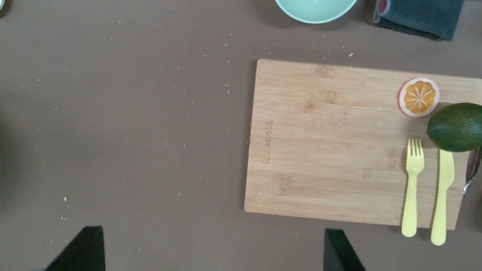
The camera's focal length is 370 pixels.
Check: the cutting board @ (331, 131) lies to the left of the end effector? no
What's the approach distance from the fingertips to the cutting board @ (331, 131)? 0.377 metres
